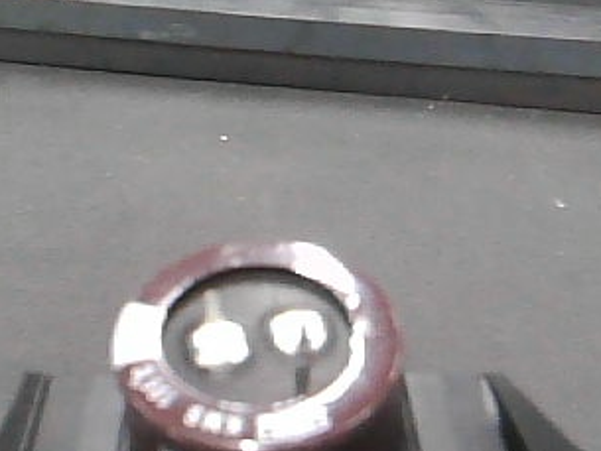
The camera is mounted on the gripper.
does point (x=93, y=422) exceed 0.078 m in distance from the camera yes
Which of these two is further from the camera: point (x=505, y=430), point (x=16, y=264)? point (x=16, y=264)
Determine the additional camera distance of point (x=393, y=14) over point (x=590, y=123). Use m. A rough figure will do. about 0.20 m
